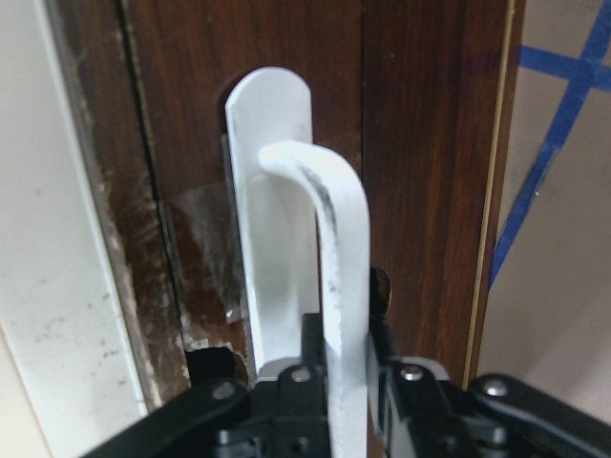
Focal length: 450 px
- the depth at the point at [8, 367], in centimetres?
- 11.1 centimetres
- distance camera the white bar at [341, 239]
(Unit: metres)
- 0.118 metres
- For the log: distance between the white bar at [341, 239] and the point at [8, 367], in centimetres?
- 9.0 centimetres
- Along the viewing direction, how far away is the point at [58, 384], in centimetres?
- 12.1 centimetres
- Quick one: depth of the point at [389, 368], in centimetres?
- 11.8 centimetres
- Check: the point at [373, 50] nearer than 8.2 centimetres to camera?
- no
